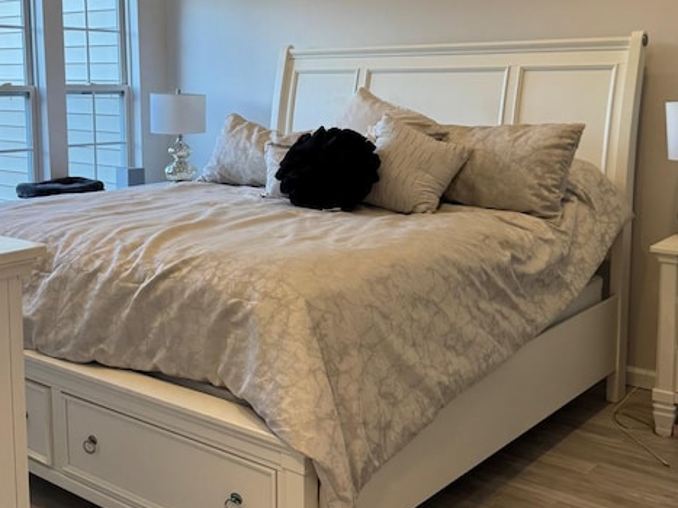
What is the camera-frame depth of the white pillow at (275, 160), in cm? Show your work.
Edge pixels: (290, 133), (270, 198)
Actual size across the view ≈ 28.1 cm
Size in the image = sqrt((290 - 270)^2 + (198 - 133)^2) = 68 px
Focal length ≈ 870 px
Depth = focal length * actual size / size in the image = 870 * 28.1 / 68 = 359.5 cm
